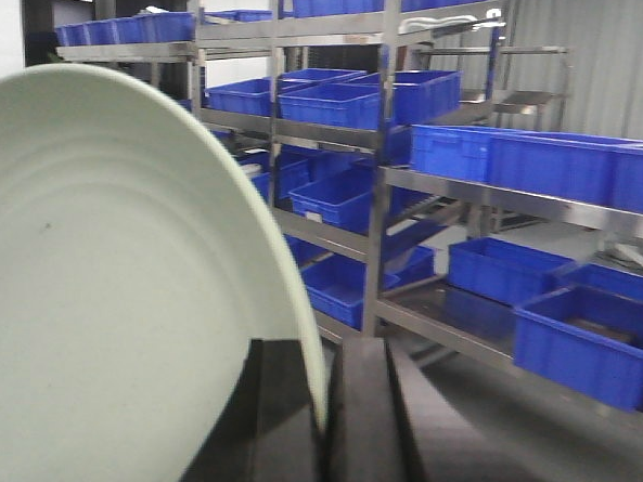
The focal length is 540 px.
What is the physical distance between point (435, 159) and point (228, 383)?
1819 millimetres

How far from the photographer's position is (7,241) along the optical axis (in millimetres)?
189

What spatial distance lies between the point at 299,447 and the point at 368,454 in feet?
0.035

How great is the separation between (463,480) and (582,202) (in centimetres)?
164.0

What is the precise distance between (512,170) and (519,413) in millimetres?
907

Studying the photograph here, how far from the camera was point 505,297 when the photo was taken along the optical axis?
2.177 metres

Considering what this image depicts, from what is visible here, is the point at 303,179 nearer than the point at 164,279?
No

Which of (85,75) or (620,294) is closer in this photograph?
(85,75)

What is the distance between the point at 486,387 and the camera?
7.062 feet

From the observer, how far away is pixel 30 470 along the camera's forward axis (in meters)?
0.175

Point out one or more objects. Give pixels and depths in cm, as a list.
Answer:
- green plate [119, 301]: 17.2 cm

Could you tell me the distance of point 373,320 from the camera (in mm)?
2155

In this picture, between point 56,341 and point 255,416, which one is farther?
point 56,341

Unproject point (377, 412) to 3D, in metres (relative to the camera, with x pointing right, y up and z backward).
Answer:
(0.010, -0.030, -0.094)

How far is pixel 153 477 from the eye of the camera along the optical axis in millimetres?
159

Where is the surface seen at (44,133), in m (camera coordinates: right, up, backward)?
(-0.091, 0.035, -0.178)

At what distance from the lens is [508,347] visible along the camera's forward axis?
1.813m

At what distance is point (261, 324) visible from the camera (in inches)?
5.41
